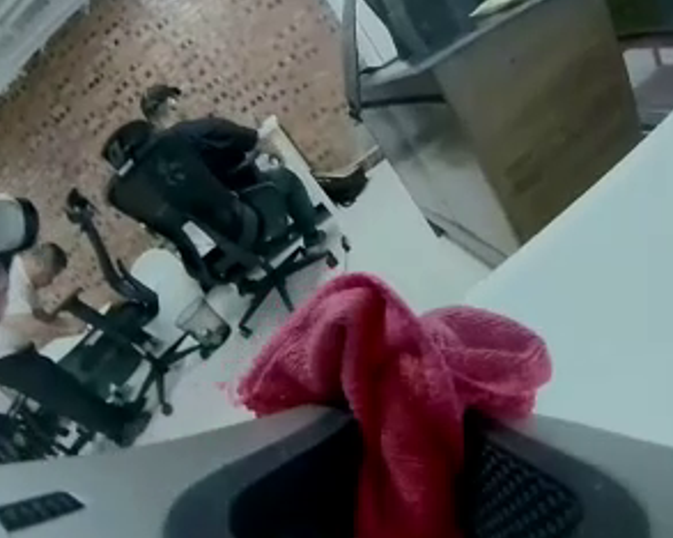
> I want to know how far the point at <306, 102> is from the point at <341, 164>. Report lengths in metres.
The vector from the point at <306, 102> to the point at <341, 164> has a length of 0.48 meters.
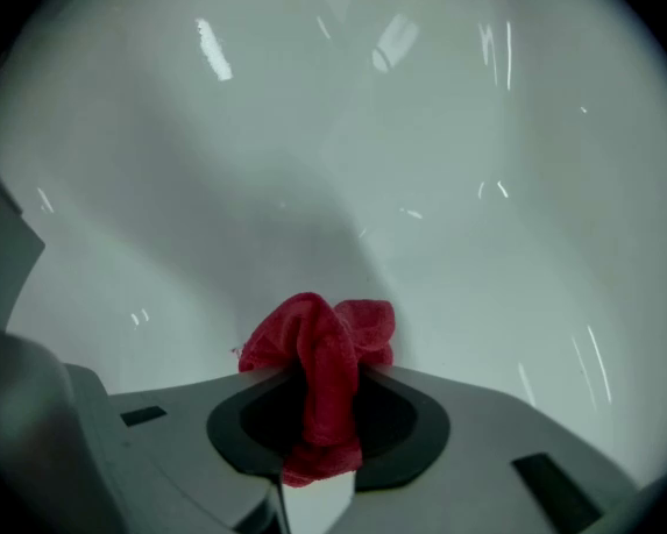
> I want to know how far the point at <418, 382> is from the crumpled red cloth at pixel <316, 337>. Report lengths in metres.
The vector from the point at <418, 382> to the crumpled red cloth at pixel <316, 337> has a length of 0.05 meters.
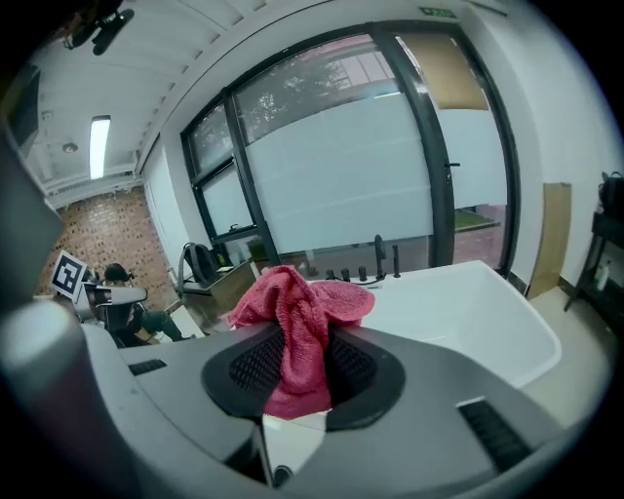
> I want to know how far the point at <304, 214> is from the point at <390, 226>. Report lengths in metres.
The vector from the point at <304, 214> to the point at <390, 226> has a length of 0.77 meters.
